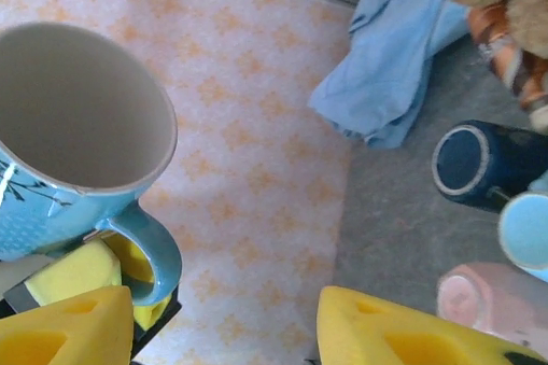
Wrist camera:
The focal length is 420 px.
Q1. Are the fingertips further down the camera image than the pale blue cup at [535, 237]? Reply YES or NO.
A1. YES.

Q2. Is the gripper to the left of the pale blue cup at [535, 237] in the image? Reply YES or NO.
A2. YES

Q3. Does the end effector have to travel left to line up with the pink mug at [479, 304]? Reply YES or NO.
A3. NO

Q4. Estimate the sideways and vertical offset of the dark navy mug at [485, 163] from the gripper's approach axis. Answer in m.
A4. The gripper should go 0.235 m right and 0.106 m down.

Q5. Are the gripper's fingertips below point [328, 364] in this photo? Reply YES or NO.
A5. NO.

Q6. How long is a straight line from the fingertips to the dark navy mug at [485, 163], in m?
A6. Estimated at 0.371 m.

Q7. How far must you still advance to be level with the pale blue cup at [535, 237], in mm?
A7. Looks like 172 mm.

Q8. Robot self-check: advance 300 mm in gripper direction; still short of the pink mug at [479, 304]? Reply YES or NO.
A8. NO

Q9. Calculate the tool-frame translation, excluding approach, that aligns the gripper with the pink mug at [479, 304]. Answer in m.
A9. To center the pink mug at [479, 304] on the tool axis, the gripper moves 0.197 m right and 0.178 m down.

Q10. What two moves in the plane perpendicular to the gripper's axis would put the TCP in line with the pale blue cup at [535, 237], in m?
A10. Go 0.222 m right and 0.116 m down.

